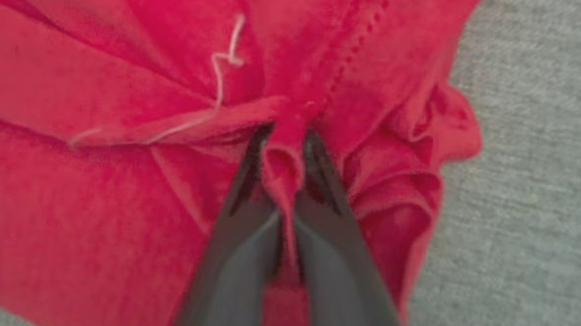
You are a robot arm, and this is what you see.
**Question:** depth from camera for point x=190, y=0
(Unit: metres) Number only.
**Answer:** 0.099

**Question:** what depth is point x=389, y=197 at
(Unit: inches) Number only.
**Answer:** 3.8

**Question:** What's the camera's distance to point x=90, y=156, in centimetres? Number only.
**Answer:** 11.4

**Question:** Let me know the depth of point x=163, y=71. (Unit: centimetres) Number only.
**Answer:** 10.4

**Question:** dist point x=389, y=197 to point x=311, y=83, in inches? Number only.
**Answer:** 1.0

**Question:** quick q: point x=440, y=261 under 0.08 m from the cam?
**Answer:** No

